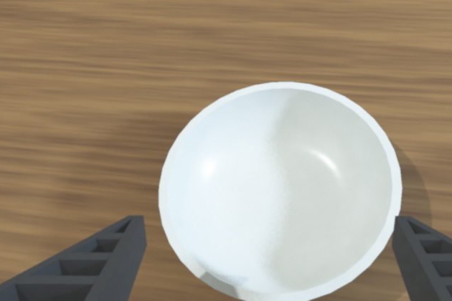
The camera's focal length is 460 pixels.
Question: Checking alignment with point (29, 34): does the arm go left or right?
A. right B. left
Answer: B.

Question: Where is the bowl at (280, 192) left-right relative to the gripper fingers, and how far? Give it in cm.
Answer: right 0.4cm

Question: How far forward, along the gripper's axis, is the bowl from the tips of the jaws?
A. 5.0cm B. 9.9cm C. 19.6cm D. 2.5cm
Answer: A.

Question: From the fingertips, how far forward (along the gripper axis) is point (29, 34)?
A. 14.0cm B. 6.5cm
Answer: A.

